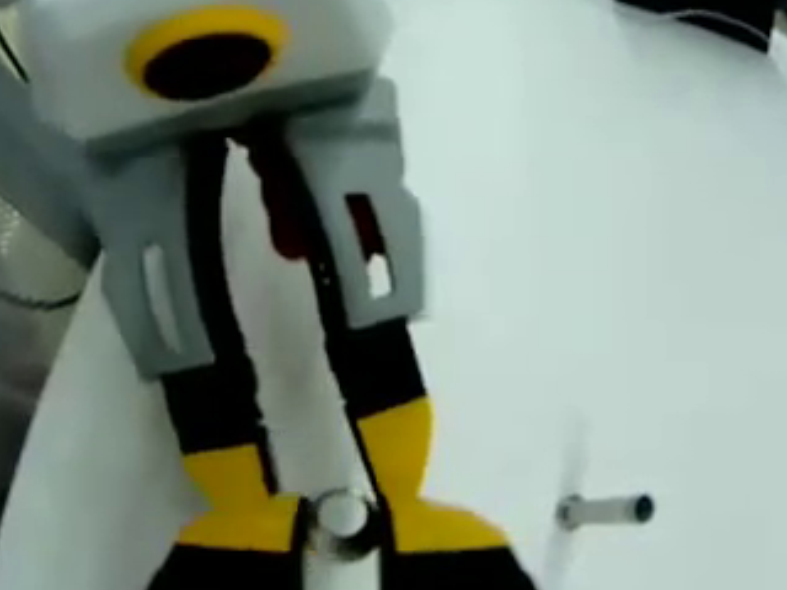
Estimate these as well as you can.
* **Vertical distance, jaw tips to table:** 0.08 m.
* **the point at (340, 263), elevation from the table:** 0.11 m.
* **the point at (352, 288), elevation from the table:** 0.10 m.
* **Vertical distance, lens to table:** 0.22 m.
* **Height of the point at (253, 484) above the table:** 0.08 m.
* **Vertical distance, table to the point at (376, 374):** 0.09 m.
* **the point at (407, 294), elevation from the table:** 0.10 m.
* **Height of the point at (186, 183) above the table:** 0.12 m.
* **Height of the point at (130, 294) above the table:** 0.10 m.
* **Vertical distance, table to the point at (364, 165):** 0.12 m.
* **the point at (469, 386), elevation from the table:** 0.00 m.
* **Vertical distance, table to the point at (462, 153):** 0.00 m.
